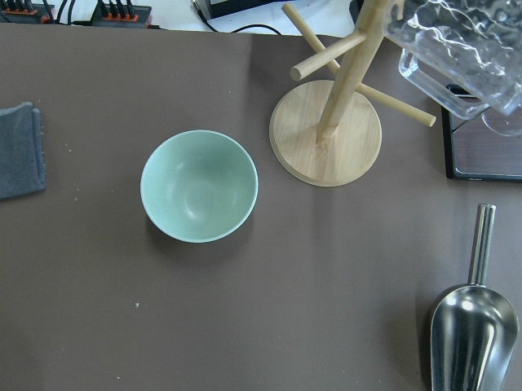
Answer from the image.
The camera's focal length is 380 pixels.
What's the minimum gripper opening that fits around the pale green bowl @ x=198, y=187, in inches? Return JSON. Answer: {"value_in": 5.3}
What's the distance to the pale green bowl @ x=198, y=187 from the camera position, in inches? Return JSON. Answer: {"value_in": 18.9}
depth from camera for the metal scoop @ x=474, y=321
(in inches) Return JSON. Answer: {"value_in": 17.0}
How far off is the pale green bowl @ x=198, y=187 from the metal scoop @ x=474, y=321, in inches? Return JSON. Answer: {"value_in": 14.3}
